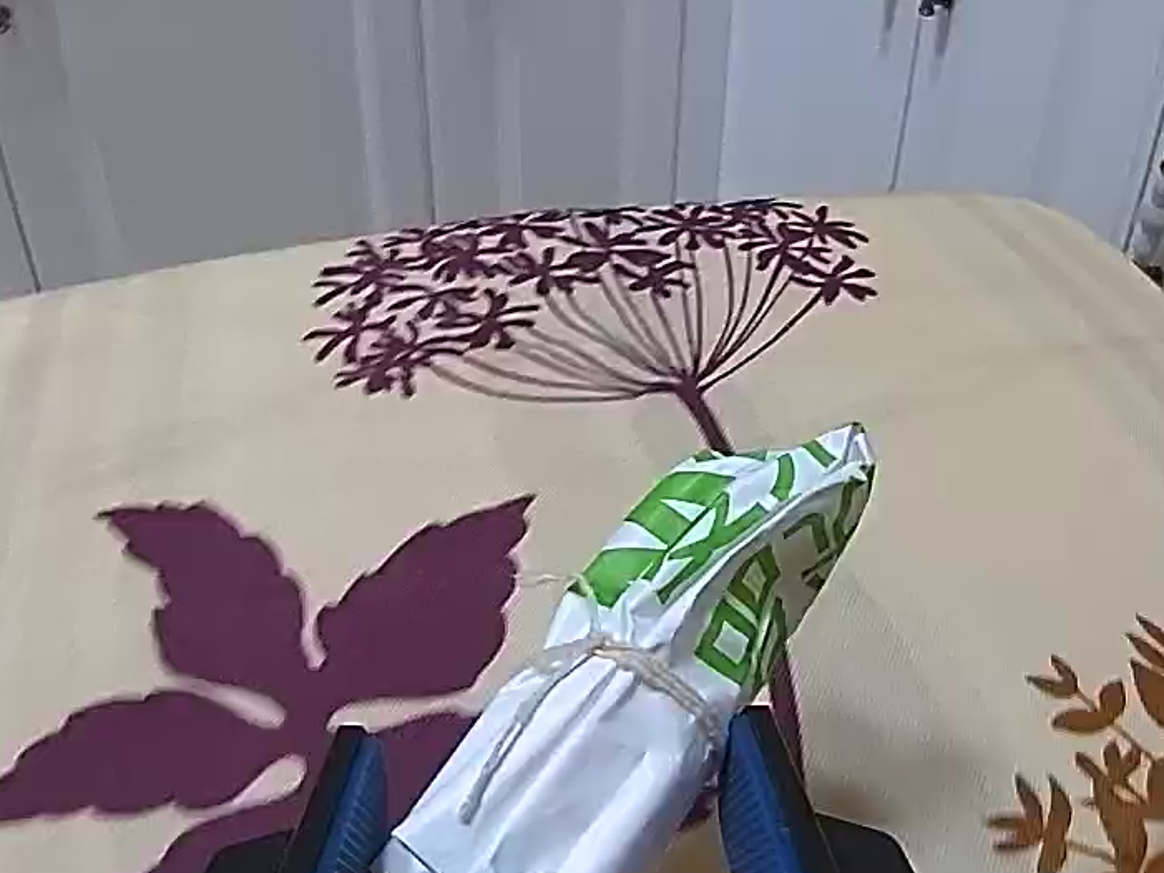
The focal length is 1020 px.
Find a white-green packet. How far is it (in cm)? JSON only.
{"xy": [638, 714], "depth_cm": 11.0}
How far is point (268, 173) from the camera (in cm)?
98.5
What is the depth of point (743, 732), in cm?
11.2
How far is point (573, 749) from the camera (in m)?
0.107
